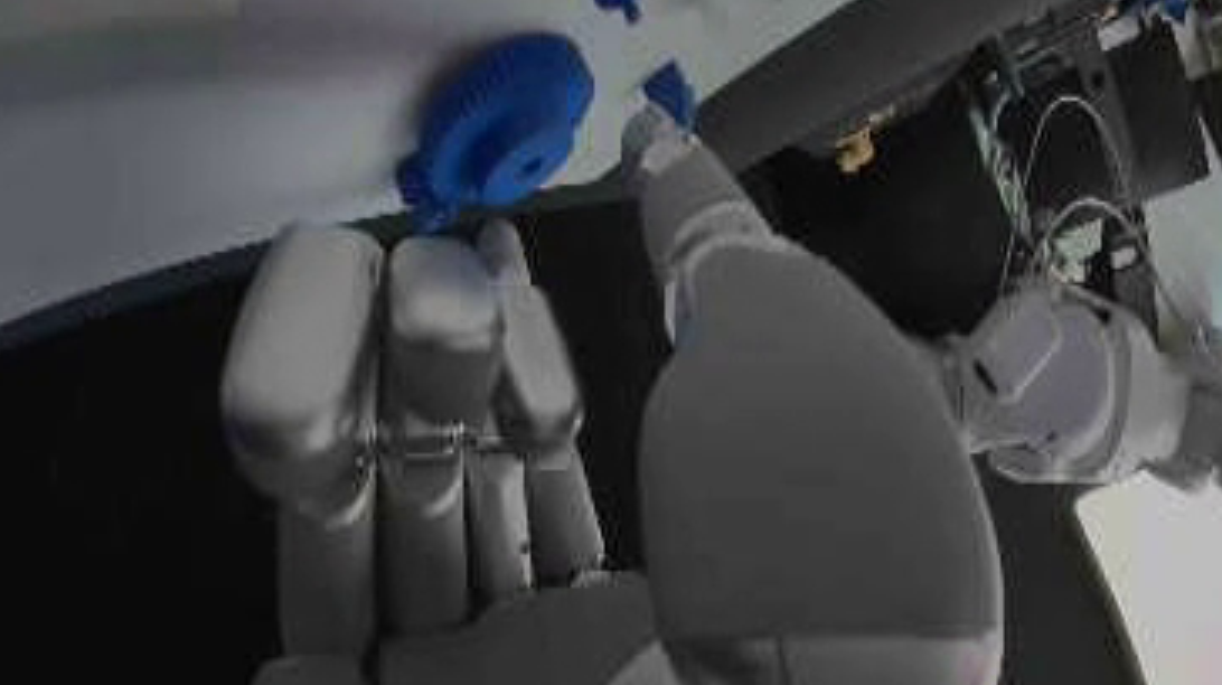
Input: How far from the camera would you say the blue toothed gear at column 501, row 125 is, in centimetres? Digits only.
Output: 13.0
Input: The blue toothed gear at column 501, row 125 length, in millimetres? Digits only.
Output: 73
